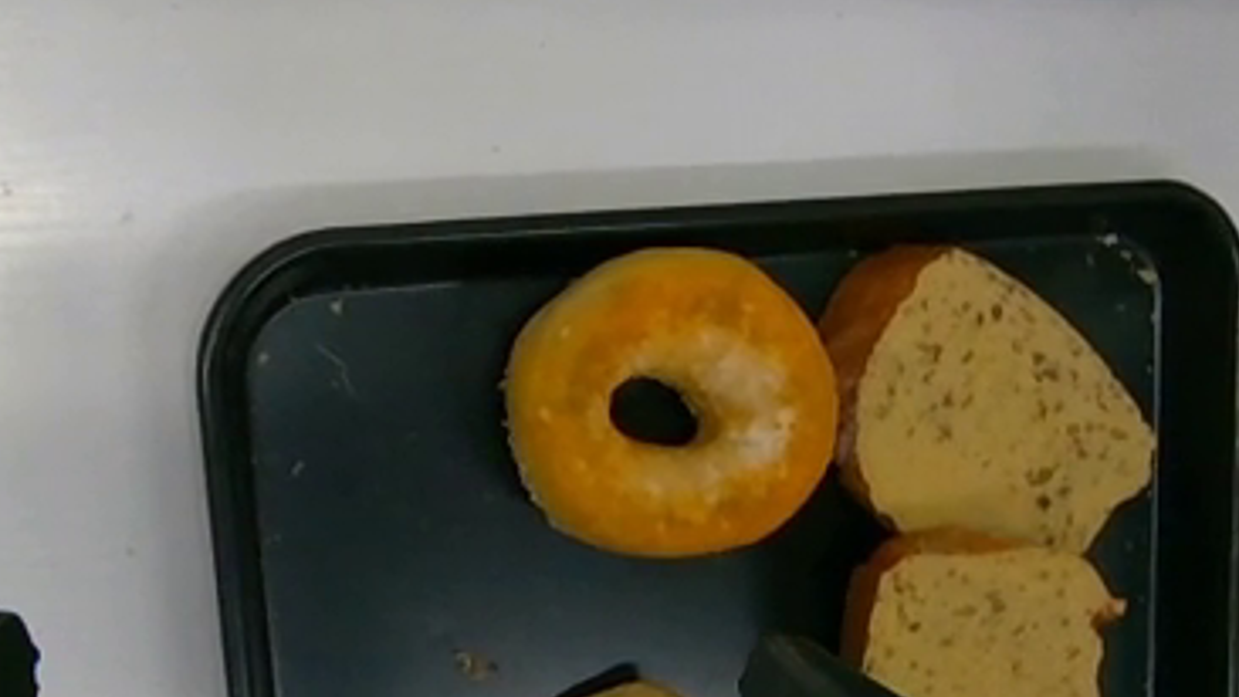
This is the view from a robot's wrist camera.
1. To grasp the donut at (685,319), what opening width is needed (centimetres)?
About 9.5 cm
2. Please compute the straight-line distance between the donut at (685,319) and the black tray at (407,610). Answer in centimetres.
About 11.1 cm
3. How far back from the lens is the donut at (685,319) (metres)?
About 0.352 m
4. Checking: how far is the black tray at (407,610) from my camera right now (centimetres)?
About 37.8 cm
